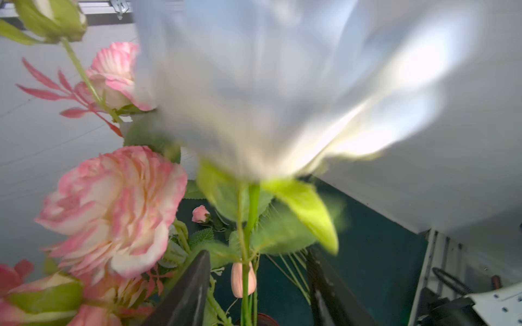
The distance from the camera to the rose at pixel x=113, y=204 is 3.8 inches.
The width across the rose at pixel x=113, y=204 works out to 2.7 inches.
